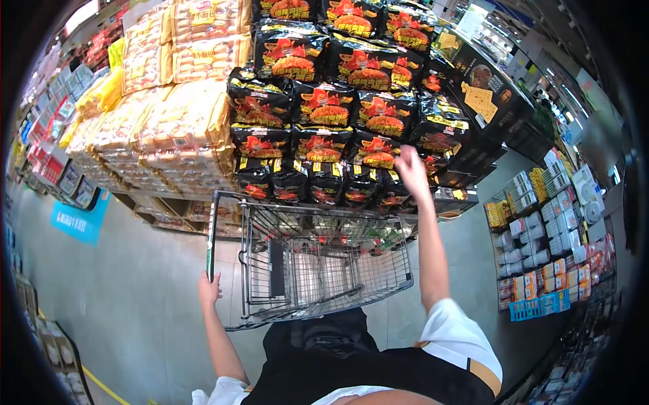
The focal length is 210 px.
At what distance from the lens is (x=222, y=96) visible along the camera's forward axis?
0.526 meters

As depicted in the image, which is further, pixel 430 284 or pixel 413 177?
pixel 413 177

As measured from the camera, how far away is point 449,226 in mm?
1928

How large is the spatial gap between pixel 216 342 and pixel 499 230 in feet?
9.104

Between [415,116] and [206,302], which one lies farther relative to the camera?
[415,116]

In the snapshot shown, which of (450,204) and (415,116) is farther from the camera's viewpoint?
(450,204)

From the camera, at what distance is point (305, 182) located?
29.13 inches

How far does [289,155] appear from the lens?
705mm

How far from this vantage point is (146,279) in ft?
3.682

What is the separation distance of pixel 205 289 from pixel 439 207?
100.6 centimetres

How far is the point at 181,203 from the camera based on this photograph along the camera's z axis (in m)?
1.032

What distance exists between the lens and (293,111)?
58.7 centimetres

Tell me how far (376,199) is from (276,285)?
0.578m

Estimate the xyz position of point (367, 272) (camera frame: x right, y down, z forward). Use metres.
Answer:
(0.268, 0.420, 1.173)

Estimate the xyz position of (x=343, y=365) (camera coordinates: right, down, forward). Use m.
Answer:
(0.036, 0.277, 0.272)

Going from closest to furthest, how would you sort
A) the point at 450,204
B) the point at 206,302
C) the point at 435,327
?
1. the point at 435,327
2. the point at 206,302
3. the point at 450,204

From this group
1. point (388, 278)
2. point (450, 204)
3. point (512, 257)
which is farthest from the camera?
point (512, 257)

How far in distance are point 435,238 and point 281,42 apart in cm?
61.5

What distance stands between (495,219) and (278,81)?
8.889 ft

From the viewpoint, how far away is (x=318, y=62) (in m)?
0.482

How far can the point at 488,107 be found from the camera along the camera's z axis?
0.478 metres

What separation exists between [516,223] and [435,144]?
2060mm

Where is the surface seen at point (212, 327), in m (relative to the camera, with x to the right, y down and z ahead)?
(-0.284, 0.325, 0.414)
